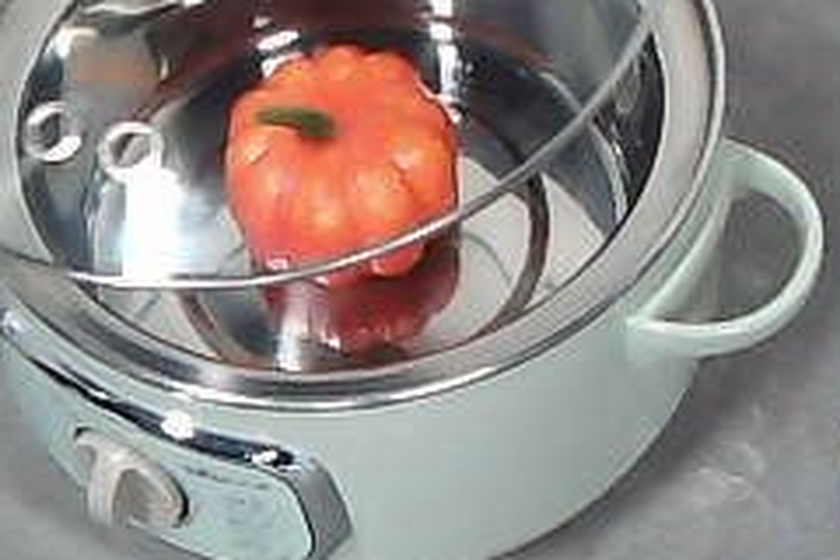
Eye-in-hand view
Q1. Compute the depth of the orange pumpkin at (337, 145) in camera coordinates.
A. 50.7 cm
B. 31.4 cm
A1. A

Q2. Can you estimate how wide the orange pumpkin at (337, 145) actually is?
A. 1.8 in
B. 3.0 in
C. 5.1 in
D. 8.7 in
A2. B

